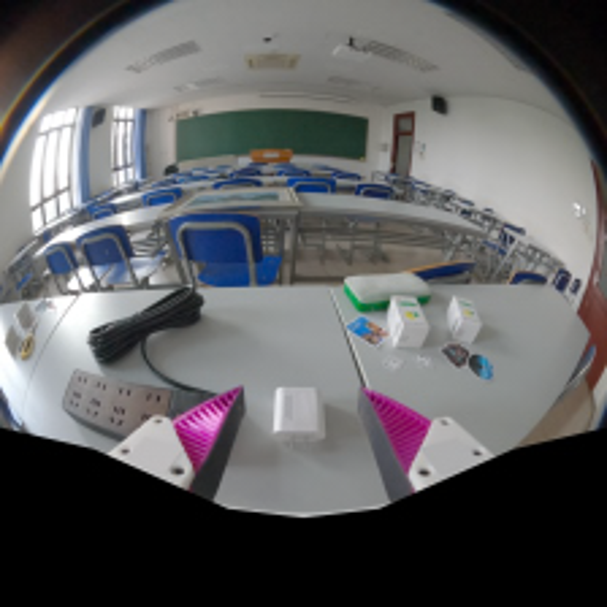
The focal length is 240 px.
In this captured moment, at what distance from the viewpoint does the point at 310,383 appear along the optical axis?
271 millimetres

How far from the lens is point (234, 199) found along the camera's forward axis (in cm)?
101.8

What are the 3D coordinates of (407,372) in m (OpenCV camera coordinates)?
(0.139, 0.093, 0.286)

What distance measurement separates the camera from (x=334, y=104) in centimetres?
491.4

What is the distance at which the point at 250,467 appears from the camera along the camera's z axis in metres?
0.181

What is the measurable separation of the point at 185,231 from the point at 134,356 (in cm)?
64.3

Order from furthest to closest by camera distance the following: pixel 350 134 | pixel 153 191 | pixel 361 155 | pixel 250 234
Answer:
pixel 361 155 > pixel 350 134 > pixel 153 191 > pixel 250 234

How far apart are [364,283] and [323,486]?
31.8 centimetres

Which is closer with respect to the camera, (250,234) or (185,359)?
(185,359)

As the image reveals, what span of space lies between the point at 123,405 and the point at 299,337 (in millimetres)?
252

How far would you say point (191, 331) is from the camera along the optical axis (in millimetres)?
327

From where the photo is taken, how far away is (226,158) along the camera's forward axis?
18.098 feet

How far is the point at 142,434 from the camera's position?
0.072 meters

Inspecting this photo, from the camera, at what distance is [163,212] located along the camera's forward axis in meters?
0.858

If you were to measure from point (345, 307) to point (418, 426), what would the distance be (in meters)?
0.310

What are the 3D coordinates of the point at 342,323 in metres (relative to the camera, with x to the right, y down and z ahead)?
(0.061, 0.033, 0.369)

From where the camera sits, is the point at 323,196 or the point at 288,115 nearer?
the point at 323,196

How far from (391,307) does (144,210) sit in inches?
53.43

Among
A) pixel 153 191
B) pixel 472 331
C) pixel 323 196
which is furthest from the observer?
pixel 153 191

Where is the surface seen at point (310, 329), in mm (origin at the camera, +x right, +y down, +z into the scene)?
(9, 40, 351)

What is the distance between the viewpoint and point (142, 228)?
83.5cm

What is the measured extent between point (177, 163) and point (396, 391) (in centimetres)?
754.0
